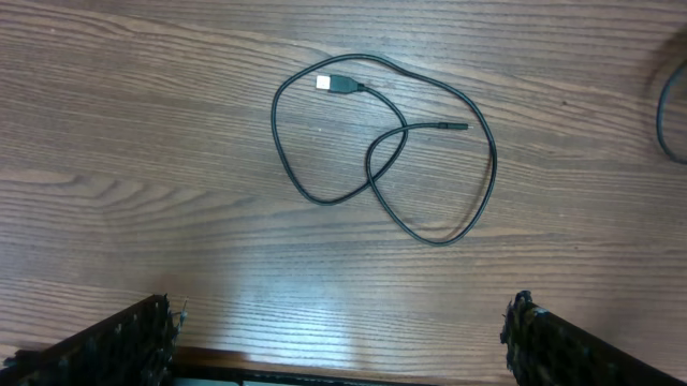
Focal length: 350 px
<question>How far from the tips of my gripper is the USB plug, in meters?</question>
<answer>0.287</answer>
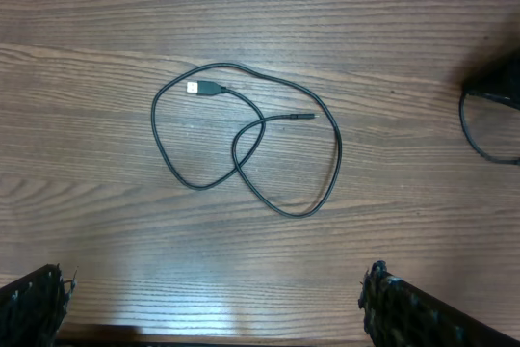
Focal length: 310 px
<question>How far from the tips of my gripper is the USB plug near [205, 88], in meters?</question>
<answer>0.315</answer>
